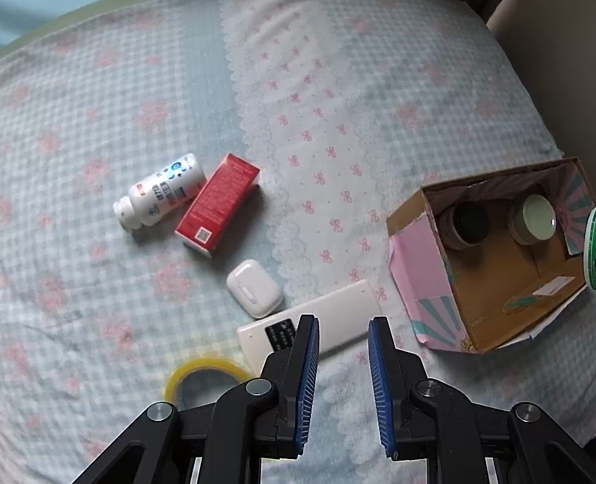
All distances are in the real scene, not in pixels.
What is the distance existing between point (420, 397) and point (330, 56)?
49.3 cm

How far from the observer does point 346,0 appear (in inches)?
19.11

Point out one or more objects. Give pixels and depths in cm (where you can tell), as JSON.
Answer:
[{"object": "white bottle", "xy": [158, 197], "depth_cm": 32.0}, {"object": "checked bed sheet", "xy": [78, 104], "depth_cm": 37.0}, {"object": "white remote control", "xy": [339, 317], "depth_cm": 35.5}, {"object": "yellow tape roll", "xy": [195, 378]}, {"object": "white earbud case", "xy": [255, 288], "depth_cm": 33.6}, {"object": "red carton", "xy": [218, 205], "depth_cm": 32.9}]

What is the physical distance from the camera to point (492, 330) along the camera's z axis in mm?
302

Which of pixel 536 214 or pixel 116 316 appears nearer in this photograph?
pixel 116 316

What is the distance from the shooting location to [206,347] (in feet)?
1.08

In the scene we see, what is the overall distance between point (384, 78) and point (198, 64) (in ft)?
0.92

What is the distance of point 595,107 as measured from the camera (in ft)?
1.55

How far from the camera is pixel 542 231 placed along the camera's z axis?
14.52 inches

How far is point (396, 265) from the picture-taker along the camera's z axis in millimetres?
364

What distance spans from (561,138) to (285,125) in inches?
28.33

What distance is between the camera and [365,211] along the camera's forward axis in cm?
39.0

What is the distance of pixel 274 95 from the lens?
0.41 meters

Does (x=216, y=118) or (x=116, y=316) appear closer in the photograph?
(x=116, y=316)

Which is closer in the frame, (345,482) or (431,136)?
(345,482)

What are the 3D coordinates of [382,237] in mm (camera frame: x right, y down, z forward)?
(101, -6, 385)

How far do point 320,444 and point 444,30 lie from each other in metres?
0.73

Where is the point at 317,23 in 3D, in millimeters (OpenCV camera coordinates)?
(21, -366, 461)
